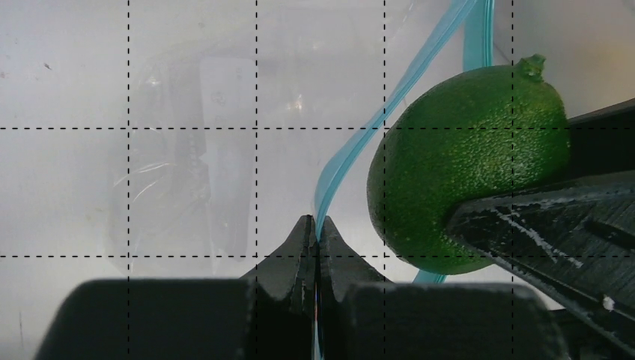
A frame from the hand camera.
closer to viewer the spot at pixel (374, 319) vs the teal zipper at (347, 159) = spot at pixel (374, 319)
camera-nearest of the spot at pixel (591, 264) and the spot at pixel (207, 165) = spot at pixel (591, 264)
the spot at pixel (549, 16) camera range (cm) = 27.1
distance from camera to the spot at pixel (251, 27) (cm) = 29.5
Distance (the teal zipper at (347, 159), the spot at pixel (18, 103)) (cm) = 28.9
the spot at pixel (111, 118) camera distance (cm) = 28.3
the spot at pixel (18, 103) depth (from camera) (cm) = 27.3
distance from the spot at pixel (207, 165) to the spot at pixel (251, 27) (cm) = 13.2
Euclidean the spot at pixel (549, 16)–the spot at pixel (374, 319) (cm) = 34.1
